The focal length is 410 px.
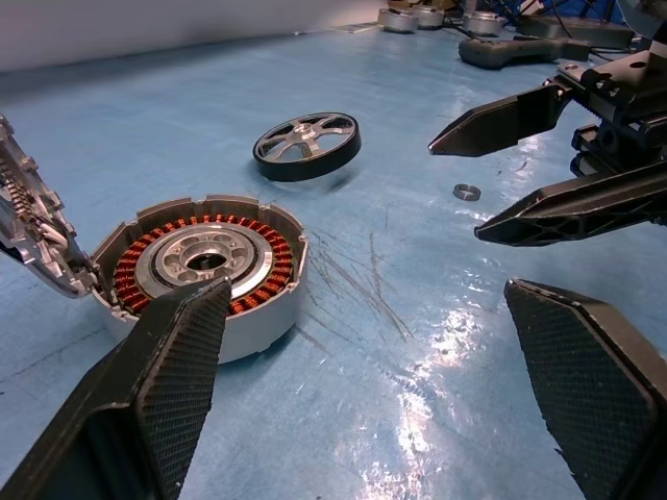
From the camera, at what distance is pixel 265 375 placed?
6.47 inches

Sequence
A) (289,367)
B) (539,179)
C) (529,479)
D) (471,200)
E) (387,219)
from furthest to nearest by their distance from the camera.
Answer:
(539,179) > (471,200) > (387,219) > (289,367) > (529,479)

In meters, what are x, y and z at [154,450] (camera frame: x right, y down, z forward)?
(-0.028, 0.031, 0.064)

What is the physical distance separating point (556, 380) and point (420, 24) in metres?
1.031

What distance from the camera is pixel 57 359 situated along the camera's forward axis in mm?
163

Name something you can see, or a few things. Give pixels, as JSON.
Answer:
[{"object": "small metal ring", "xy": [467, 190]}]

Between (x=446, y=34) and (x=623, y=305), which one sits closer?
(x=623, y=305)

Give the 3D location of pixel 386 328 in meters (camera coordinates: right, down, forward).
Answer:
(0.024, 0.036, 0.190)

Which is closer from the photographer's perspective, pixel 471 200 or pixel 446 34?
pixel 471 200

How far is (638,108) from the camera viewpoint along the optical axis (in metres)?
0.169

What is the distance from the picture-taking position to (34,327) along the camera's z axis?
17.5 cm

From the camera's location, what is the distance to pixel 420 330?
0.624ft

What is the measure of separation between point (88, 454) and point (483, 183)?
0.313 meters

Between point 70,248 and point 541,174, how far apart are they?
1.104 feet

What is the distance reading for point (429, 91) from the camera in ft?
1.716

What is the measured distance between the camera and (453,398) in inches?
6.36

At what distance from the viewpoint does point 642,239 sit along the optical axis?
0.266 m

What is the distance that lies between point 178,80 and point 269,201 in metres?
0.302
